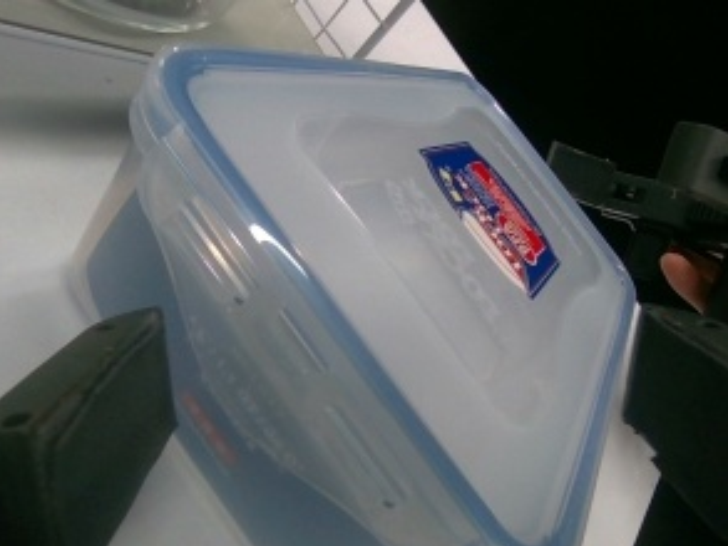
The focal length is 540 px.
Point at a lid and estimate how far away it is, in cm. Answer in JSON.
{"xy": [383, 179], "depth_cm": 12.7}
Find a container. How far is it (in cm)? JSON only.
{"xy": [346, 229], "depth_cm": 10.5}
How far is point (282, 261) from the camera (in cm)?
8.8
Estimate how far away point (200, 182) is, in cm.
9.0
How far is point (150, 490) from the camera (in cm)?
12.2
